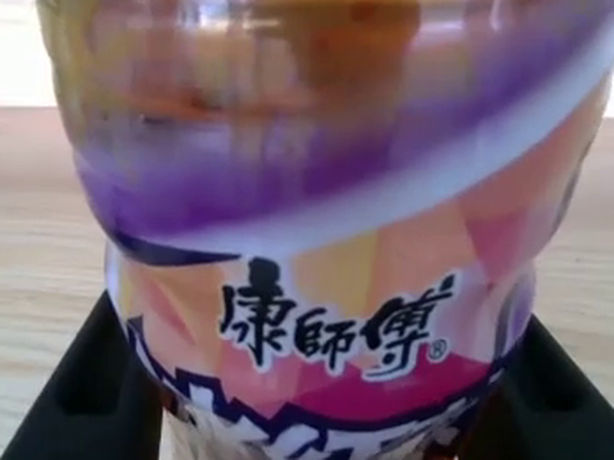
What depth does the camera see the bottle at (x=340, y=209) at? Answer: From the lens, the bottle at (x=340, y=209) is about 2.4 in away.
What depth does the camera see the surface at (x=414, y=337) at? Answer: From the lens, the surface at (x=414, y=337) is about 2.7 in away.
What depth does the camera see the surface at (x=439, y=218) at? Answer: From the lens, the surface at (x=439, y=218) is about 2.5 in away.
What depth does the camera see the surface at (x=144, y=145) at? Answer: From the lens, the surface at (x=144, y=145) is about 2.4 in away.
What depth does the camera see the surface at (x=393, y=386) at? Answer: From the lens, the surface at (x=393, y=386) is about 2.8 in away.
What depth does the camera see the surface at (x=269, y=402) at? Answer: From the lens, the surface at (x=269, y=402) is about 2.8 in away.
